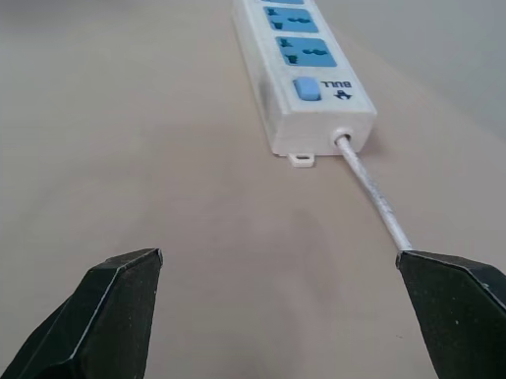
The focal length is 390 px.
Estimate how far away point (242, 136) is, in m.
0.231
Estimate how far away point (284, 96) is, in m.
0.215
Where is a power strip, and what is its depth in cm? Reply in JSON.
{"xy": [314, 103], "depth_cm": 21.4}
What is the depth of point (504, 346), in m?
0.065
